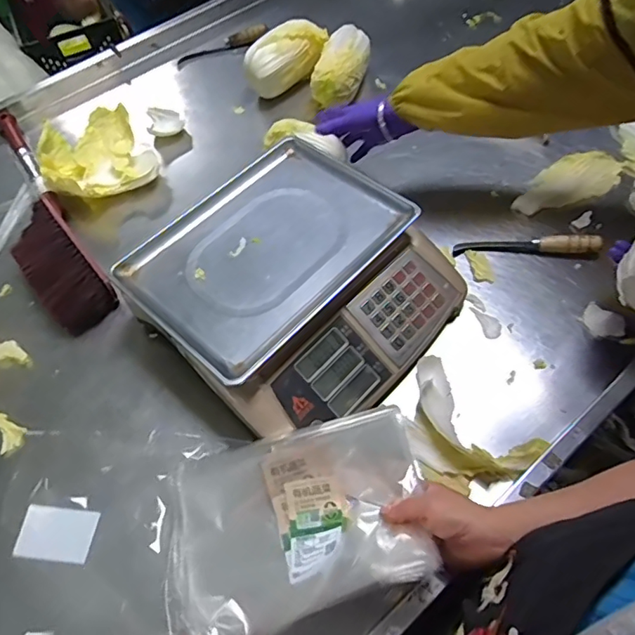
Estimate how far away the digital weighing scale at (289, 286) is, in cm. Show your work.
Edge pixels: (205, 198), (395, 386)
Real size across the line of sight: about 35.4 cm
Size in pixels = sqrt((395 - 205)^2 + (386 - 198)^2) = 267 px
Focal length: about 520 px
Distance = focal length * real size / size in pixels = 520 * 35.4 / 267 = 68.9 cm
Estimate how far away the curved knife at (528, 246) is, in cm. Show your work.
Edge pixels: (454, 246), (603, 244)
Real size across the line of sight: about 21.7 cm
Size in pixels = sqrt((603 - 454)^2 + (246 - 244)^2) = 149 px
Distance = focal length * real size / size in pixels = 520 * 21.7 / 149 = 75.7 cm
